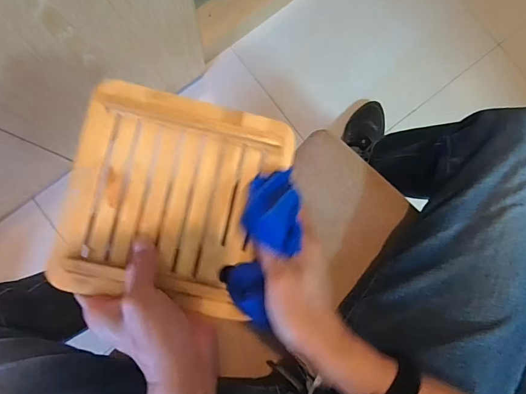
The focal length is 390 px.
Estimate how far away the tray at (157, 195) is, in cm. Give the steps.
Opposite edges: (170, 92), (118, 295)
Real span: about 18.7 cm
Apparent span = sqrt((170 - 118)^2 + (295 - 92)^2) = 210 px
Distance from the camera = focal length * real span / apparent span = 390 * 18.7 / 210 = 34.7 cm
